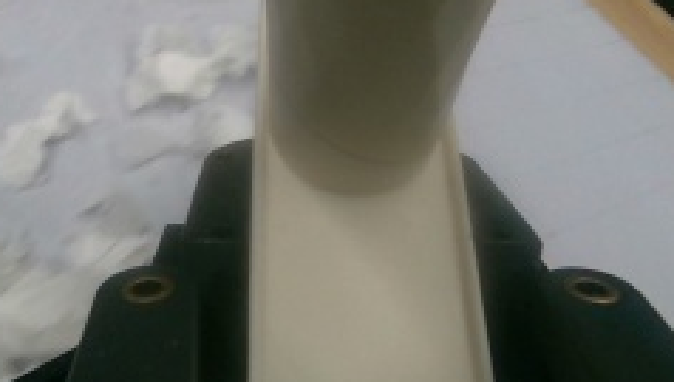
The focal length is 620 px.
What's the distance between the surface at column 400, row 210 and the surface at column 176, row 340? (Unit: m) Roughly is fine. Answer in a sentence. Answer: It comes to 0.04 m.
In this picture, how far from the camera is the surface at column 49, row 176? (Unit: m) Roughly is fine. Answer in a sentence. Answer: I'd say 0.21 m.
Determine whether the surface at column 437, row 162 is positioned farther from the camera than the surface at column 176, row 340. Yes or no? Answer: yes
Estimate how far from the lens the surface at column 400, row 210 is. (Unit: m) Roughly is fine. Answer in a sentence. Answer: The camera is 0.09 m from the surface at column 400, row 210.
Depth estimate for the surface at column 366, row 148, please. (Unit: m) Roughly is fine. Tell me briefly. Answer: Roughly 0.08 m from the viewpoint.
